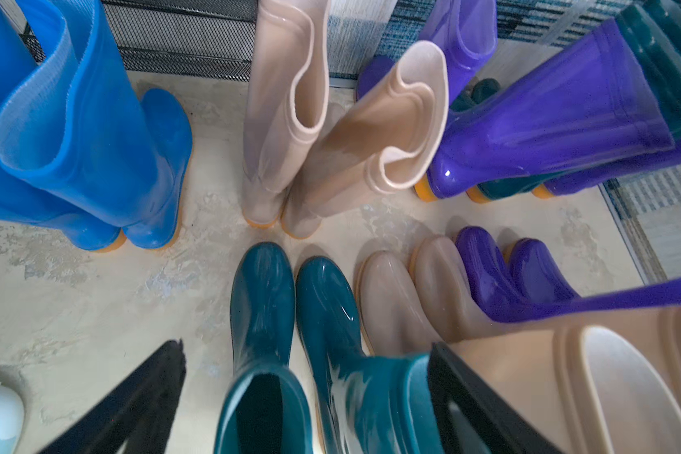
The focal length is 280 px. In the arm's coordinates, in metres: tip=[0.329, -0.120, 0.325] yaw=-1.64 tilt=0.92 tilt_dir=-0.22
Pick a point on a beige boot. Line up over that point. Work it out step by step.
Beige boot: at (376, 168)
Spot straight below the gripper: (268, 344)
Error right in the picture ≈ 0.055 m
Error up in the picture ≈ 0.101 m
Picture right, in the arm's axes = (cos(yaw), sin(yaw)) = (cos(-1.64), sin(-1.64)) = (-0.069, -0.998)
Picture up, in the arm's axes = (-sin(yaw), cos(yaw)) = (0.998, -0.069)
Move = error right * picture right + error up * picture up = 0.055 * (-0.069, -0.998) + 0.101 * (0.998, -0.069) = (0.097, -0.062) m
New position = tip + move = (0.329, -0.120) + (0.097, -0.062) = (0.426, -0.182) m
Distance to move = sqrt(0.097^2 + (-0.062)^2) = 0.115 m
Lined up already (within 0.02 m)? 0.115 >= 0.02, so no
